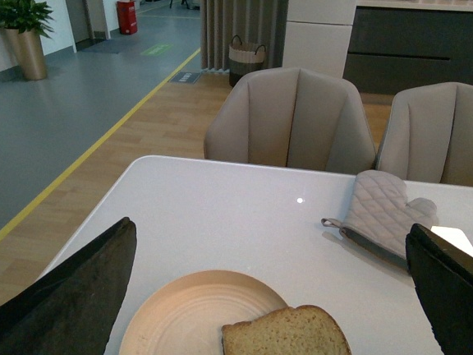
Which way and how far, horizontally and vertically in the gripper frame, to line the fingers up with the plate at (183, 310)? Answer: left by 3.4 in, then down by 13.3 in
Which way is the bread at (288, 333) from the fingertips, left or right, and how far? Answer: right by 2.0 in
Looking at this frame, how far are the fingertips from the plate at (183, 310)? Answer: about 16.1 in
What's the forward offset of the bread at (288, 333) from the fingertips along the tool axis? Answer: about 6.2 in
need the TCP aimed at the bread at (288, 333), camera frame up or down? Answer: down
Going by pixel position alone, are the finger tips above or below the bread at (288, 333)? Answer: above
